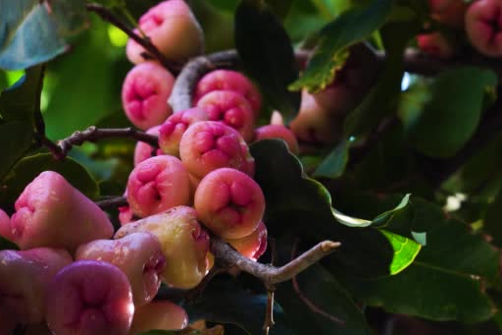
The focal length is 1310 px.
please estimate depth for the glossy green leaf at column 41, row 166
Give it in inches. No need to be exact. 30 in
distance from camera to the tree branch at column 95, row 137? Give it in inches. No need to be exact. 30 in
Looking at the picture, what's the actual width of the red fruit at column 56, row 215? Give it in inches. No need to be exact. 2 in
